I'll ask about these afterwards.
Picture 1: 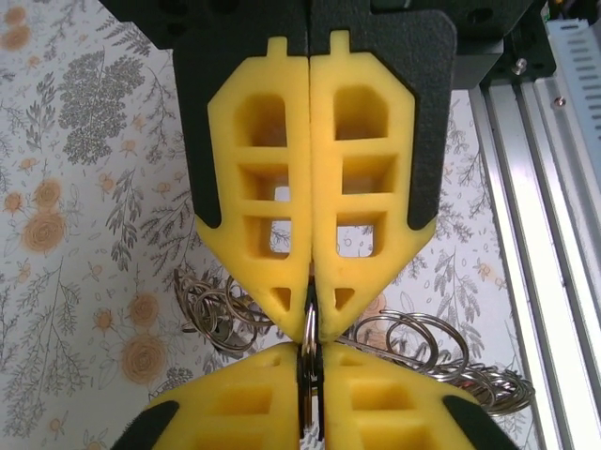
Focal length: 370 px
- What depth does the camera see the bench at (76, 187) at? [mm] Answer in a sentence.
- The bench at (76, 187) is at a depth of 379 millimeters.
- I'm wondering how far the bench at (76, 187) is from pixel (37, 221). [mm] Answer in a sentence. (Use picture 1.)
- The actual distance between pixel (37, 221) and the bench at (76, 187) is close to 51 millimeters.
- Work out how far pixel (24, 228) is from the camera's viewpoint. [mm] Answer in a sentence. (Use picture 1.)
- The depth of pixel (24, 228) is 370 millimeters.
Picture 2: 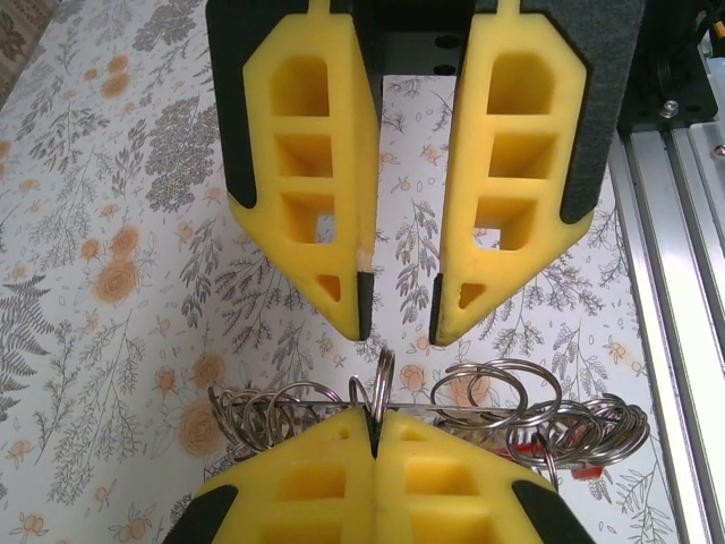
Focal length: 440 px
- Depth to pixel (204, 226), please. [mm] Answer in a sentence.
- Measured from the camera, pixel (204, 226) is 413 millimeters away.
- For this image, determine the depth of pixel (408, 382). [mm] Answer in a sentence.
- From the viewpoint of this photo, pixel (408, 382) is 311 millimeters away.
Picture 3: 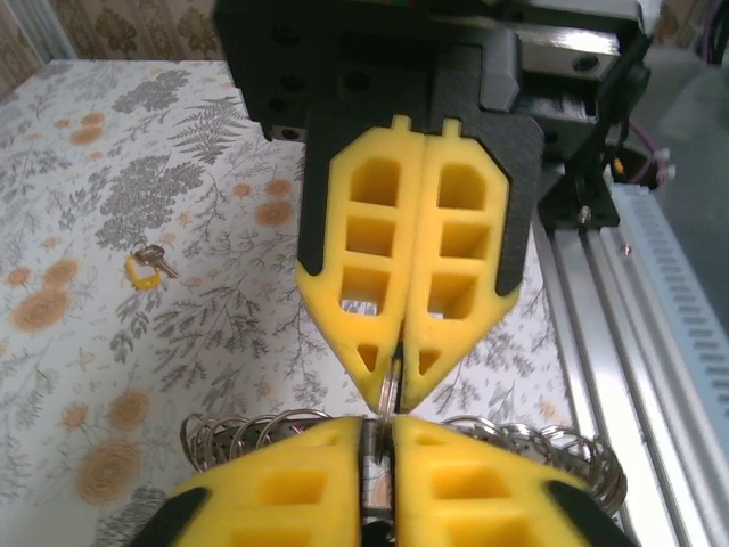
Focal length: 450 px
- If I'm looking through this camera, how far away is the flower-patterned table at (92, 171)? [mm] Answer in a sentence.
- The distance between the lens and the flower-patterned table at (92, 171) is 508 millimeters.
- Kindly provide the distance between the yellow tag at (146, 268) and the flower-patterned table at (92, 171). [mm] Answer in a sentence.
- The segment joining the yellow tag at (146, 268) and the flower-patterned table at (92, 171) has a length of 191 millimeters.
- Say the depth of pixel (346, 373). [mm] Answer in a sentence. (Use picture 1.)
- Seen from the camera, pixel (346, 373) lies at a depth of 72 millimeters.
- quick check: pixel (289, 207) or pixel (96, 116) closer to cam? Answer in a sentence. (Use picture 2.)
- Out of pixel (289, 207) and pixel (96, 116), closest to the camera is pixel (289, 207).
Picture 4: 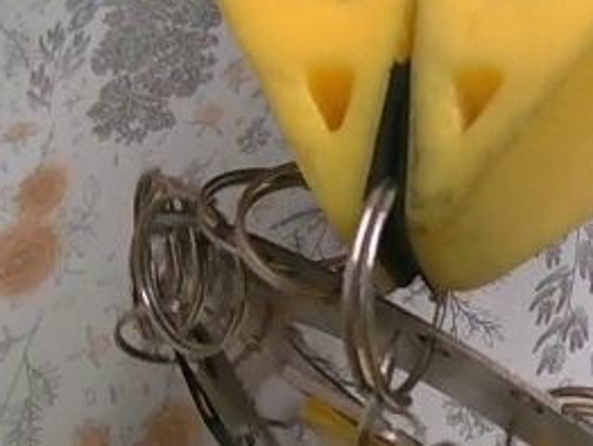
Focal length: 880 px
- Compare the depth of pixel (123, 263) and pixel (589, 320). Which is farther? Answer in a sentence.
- Of pixel (123, 263) and pixel (589, 320), the one with the larger depth is pixel (123, 263).
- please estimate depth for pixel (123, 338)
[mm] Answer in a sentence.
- Pixel (123, 338) appears at a camera distance of 423 millimeters.
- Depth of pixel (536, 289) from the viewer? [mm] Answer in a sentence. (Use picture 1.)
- Pixel (536, 289) is at a depth of 296 millimeters.
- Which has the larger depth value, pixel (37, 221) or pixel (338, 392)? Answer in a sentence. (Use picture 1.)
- Measured from the camera, the farther of pixel (37, 221) and pixel (338, 392) is pixel (37, 221).
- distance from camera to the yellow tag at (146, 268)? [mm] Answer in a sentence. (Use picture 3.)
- The yellow tag at (146, 268) has a depth from the camera of 405 millimeters.
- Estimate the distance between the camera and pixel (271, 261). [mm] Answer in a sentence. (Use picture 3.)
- The estimated depth of pixel (271, 261) from the camera is 408 millimeters.
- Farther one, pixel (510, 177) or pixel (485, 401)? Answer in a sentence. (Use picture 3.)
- When pixel (510, 177) and pixel (485, 401) are compared by camera distance, the farther is pixel (485, 401).
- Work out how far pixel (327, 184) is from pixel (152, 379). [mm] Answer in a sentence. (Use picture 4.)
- The 3D distance between pixel (327, 184) and pixel (152, 379) comes to 341 millimeters.
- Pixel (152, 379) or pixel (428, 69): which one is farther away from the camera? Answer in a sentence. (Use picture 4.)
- Looking at pixel (152, 379) and pixel (428, 69), the one further back is pixel (152, 379).
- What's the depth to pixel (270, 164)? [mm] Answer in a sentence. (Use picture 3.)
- Pixel (270, 164) is at a depth of 505 millimeters.
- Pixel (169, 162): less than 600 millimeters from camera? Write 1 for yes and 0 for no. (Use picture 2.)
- 1
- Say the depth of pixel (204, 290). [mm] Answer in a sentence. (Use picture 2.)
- The camera's distance to pixel (204, 290) comes out to 382 millimeters.
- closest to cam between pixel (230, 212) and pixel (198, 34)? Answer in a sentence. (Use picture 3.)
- In the depth comparison of pixel (230, 212) and pixel (198, 34), the closer one is pixel (230, 212).
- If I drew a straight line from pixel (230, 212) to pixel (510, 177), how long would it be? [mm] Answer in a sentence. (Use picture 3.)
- The Euclidean distance from pixel (230, 212) to pixel (510, 177) measures 398 millimeters.
